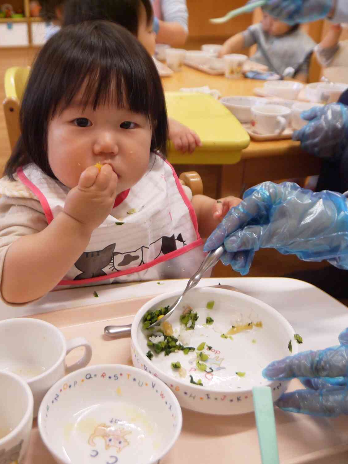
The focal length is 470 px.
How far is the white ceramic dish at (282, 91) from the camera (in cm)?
170.3
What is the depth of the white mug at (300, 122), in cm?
139.8
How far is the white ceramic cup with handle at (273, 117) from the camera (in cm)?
132.1
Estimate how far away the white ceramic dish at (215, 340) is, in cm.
59.8
